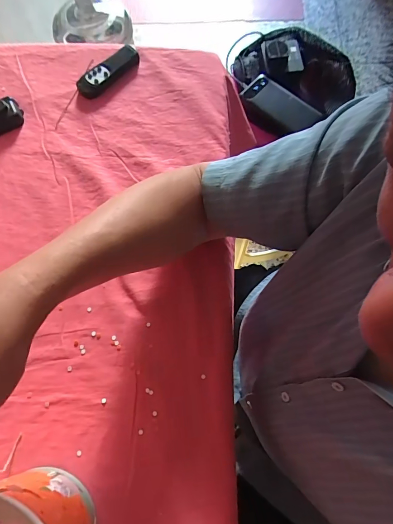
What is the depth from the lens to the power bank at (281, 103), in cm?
63.9
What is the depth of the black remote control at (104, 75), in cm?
53.8
